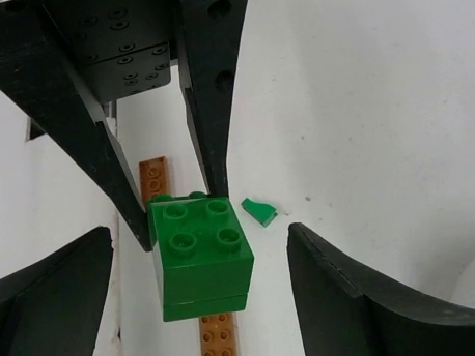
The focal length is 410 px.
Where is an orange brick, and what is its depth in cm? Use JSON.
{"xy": [221, 335], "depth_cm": 37.6}
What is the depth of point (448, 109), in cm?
41.3
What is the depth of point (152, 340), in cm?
39.7
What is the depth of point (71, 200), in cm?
48.2
